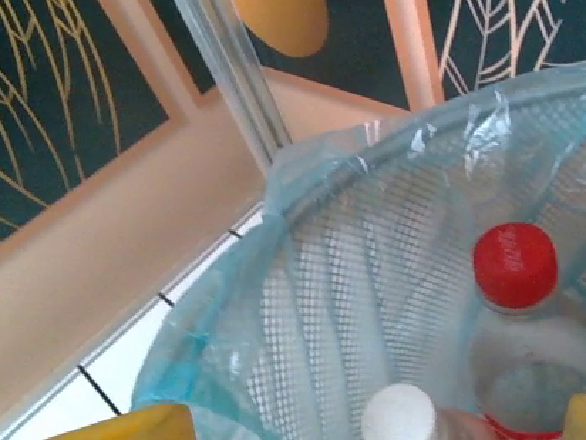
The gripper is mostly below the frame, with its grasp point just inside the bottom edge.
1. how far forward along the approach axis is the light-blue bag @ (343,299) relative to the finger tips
Along the gripper's pointing direction, the light-blue bag @ (343,299) lies ahead of the fingertips by 10.3cm.
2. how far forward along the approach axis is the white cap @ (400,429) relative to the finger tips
Along the gripper's pointing direction, the white cap @ (400,429) lies ahead of the fingertips by 8.0cm.
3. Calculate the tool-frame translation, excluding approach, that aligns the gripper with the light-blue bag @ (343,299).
The sideways and vertical offset from the gripper's axis to the light-blue bag @ (343,299) is 1.0cm left and 4.5cm down.
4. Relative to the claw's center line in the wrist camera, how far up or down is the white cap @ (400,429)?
The up/down move of the end effector in its own frame that lines it up with the white cap @ (400,429) is 8.6cm down.
